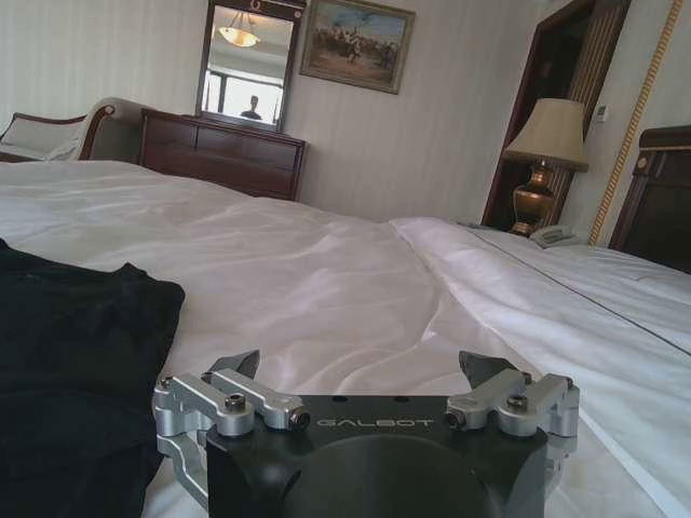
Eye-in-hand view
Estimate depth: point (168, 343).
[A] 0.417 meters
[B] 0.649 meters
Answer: A
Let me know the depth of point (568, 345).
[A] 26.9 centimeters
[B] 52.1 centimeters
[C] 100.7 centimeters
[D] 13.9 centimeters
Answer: B
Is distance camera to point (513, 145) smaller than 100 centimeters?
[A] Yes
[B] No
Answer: B
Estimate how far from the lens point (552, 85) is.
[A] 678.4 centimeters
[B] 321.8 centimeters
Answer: B
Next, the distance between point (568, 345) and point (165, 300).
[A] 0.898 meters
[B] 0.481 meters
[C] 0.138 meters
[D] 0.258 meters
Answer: B
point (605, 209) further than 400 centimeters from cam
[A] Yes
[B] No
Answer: B
